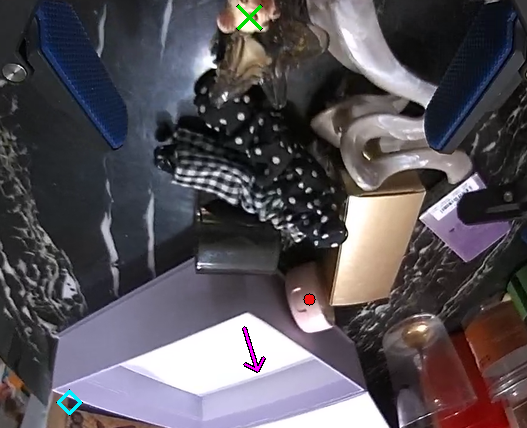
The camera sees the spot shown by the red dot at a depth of 0.227 metres.
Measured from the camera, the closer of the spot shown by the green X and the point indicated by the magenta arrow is the spot shown by the green X.
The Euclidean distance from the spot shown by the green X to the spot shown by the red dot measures 0.172 metres.
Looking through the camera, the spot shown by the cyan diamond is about 0.314 metres away.
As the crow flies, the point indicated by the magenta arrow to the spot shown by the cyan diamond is 0.220 metres.
